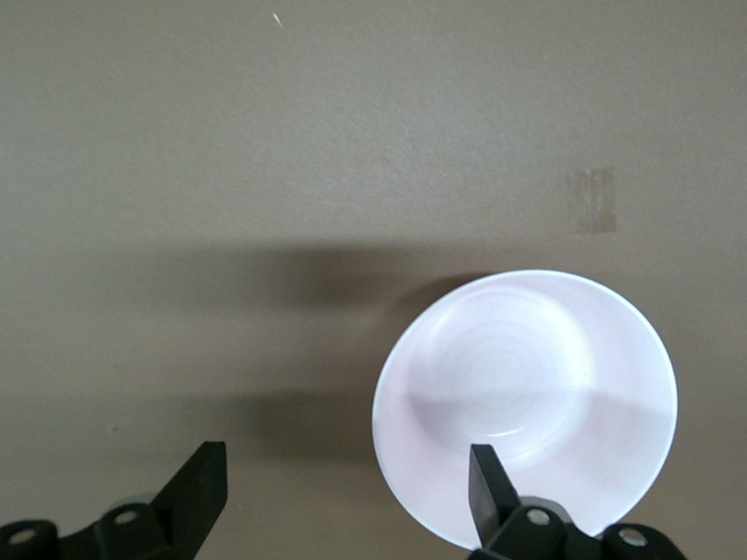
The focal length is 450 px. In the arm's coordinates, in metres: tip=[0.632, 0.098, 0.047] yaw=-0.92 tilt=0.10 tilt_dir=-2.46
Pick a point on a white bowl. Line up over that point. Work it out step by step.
White bowl: at (535, 364)
Going straight down, the gripper lands at: (355, 391)
Offset right in the image ≈ 0.087 m
Offset up in the image ≈ 0.013 m
Image right, in the arm's axes = (cos(yaw), sin(yaw)) = (cos(-0.92), sin(-0.92)) = (0.606, -0.796)
Image up, in the arm's axes = (-sin(yaw), cos(yaw)) = (0.796, 0.606)
Move = offset right × image right + offset up × image up = 0.087 × (0.606, -0.796) + 0.013 × (0.796, 0.606) = (0.063, -0.061) m
New position = tip + move = (0.632, 0.098) + (0.063, -0.061) = (0.695, 0.037) m
Distance to move = √(0.063² + (-0.061)²) = 0.088 m
Lined up already (within 0.02 m)? 0.088 ≥ 0.02, so no
